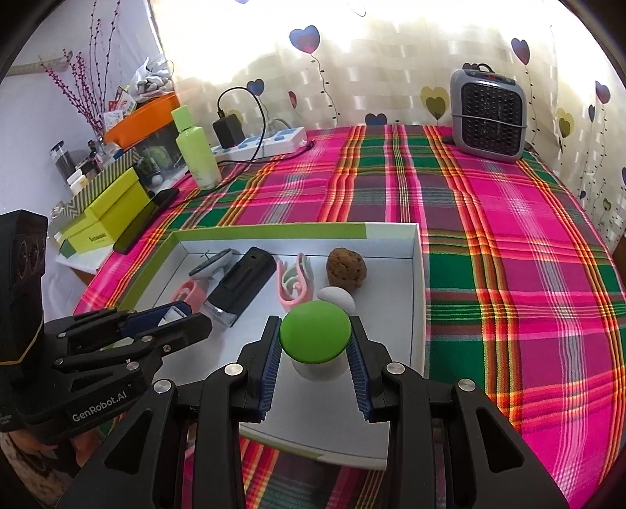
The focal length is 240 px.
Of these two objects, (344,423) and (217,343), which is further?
(217,343)

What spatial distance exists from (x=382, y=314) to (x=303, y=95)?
0.486 m

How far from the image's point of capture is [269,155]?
39.7 centimetres

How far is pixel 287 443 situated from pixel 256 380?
0.069m

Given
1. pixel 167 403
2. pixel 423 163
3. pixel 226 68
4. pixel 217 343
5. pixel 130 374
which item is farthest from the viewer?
pixel 226 68

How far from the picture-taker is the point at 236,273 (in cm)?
17.9

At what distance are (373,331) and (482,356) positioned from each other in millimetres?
74

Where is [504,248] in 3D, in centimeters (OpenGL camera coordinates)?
(16.6, 1.3, -15.8)

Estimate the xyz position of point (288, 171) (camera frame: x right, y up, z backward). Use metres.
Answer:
(-0.034, 0.134, -0.334)

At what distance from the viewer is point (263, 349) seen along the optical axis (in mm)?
90

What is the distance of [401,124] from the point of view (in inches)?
16.45

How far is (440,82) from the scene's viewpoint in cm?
32.3

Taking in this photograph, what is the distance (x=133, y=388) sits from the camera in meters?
0.077

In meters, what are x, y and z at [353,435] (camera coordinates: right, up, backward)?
(0.023, -0.093, -0.105)

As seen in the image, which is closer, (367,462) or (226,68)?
(367,462)

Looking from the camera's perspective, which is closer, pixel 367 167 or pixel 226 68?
pixel 367 167

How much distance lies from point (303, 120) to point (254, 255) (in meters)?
0.422

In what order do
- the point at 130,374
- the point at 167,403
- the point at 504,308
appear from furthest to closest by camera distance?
1. the point at 504,308
2. the point at 130,374
3. the point at 167,403

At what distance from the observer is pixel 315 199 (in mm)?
264

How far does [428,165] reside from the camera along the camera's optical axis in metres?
0.269

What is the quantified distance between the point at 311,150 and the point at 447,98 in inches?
11.92

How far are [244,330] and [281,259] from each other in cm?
6.8

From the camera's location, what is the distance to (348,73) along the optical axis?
1.204 feet
